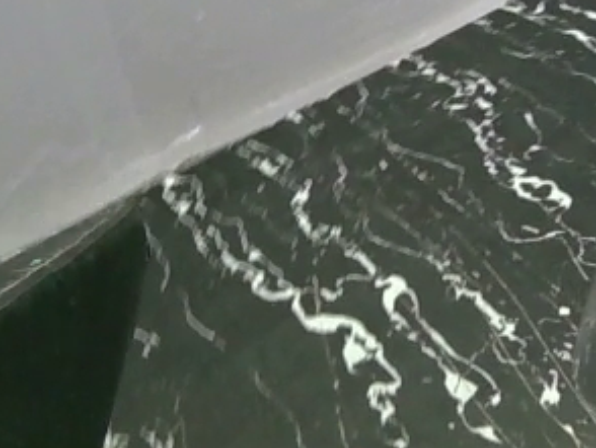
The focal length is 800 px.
Need to know if the point at column 151, row 47 is further from the camera than the point at column 254, row 357.
Options: Yes | No
-> Yes
Along the viewing direction, how far away is the point at column 155, row 173?
Options: 275 mm | 576 mm | 1204 mm | 2520 mm
-> 576 mm
If I'm looking through this camera, how far away is the point at column 254, row 163?
Options: 2643 mm | 572 mm | 1230 mm
-> 572 mm
